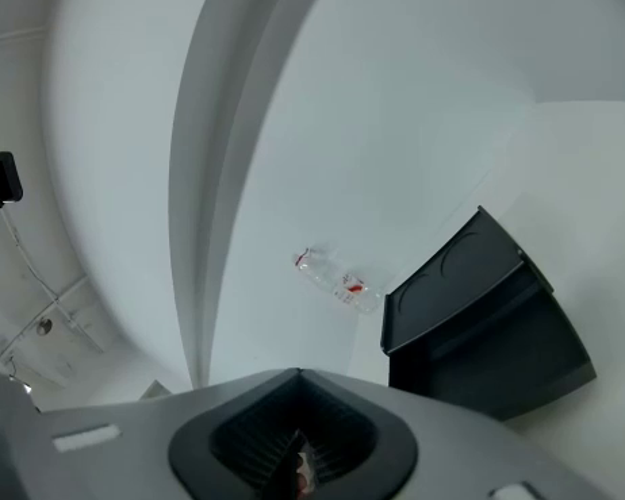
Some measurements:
Query: Of the box near column 480, row 323 and the point at column 152, row 120, which is a longer way from the camera?
Result: The point at column 152, row 120.
Query: Am I right that the point at column 125, row 242 is closer to the camera than the point at column 175, row 384, or not?
Result: Yes.
Query: Distance from camera: which is greater, the point at column 413, row 173 or the point at column 466, row 234?
Result: The point at column 413, row 173.
Query: How far is the point at column 175, row 384 from the point at column 152, row 120? Measure in millimetres.
Result: 3480 mm.
Query: Depth-wise, the point at column 437, row 343 or the point at column 468, row 365: which comes first?
Result: The point at column 468, row 365.
Query: How much is the distance from the box near column 480, row 323 to the point at column 466, row 234? Measure in millimetres.
Result: 135 mm.
